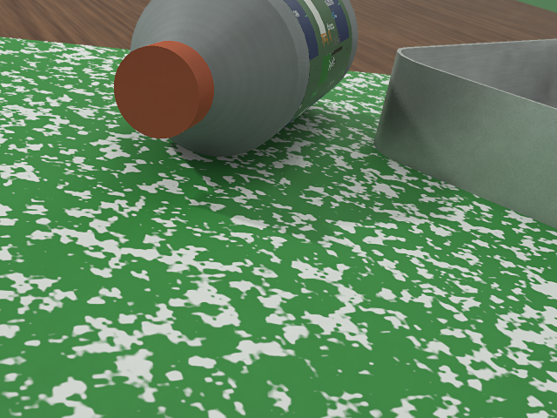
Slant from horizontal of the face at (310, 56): 72 deg
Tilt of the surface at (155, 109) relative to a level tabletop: 90 deg
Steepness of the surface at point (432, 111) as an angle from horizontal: 90 deg
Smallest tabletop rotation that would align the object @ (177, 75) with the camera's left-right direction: 73 deg
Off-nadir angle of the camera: 68 deg
